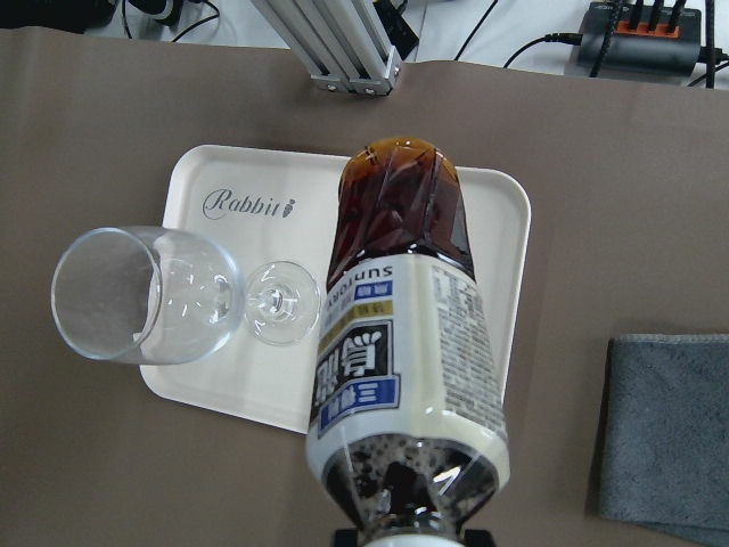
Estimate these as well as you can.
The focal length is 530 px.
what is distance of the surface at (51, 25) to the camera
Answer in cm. 61 cm
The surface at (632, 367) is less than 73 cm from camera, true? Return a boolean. true
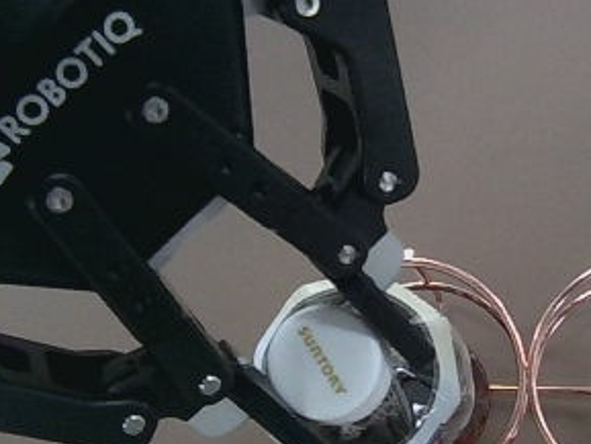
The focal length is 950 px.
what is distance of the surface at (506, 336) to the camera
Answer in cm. 44 cm
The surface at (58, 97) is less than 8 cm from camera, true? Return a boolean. false
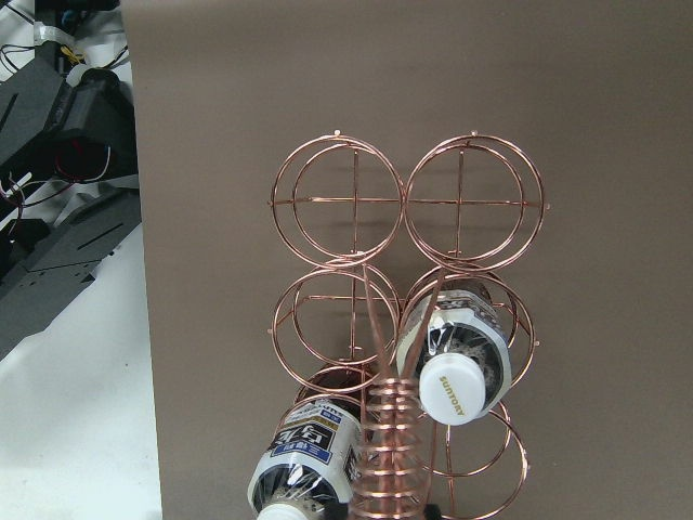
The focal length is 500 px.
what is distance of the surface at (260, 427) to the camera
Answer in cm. 51 cm
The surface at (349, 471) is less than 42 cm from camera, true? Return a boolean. true
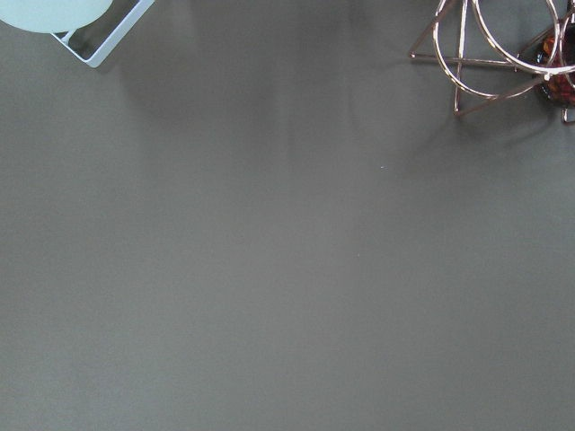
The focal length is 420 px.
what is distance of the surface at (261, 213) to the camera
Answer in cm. 35 cm
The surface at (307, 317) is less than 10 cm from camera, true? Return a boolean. false
